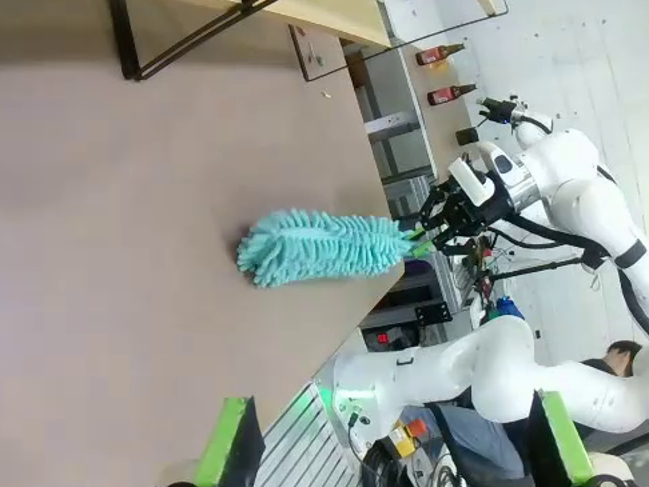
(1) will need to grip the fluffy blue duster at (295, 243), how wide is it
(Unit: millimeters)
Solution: ~89 mm
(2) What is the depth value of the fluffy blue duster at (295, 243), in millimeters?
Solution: ~572 mm
